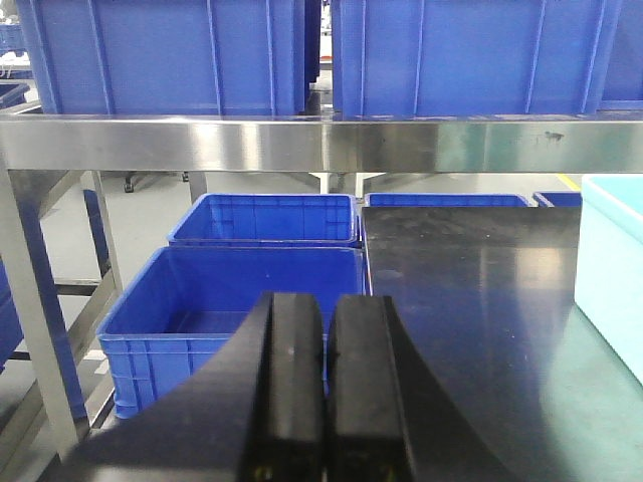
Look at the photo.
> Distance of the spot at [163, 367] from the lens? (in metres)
Around 0.77 metres.
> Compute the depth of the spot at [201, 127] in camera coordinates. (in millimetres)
Around 560 millimetres.
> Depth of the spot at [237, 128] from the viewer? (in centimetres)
Around 56 centimetres.
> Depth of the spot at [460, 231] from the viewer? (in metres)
Around 0.53 metres.
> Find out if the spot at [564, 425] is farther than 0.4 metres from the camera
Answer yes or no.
No.
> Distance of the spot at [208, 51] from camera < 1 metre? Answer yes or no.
Yes.
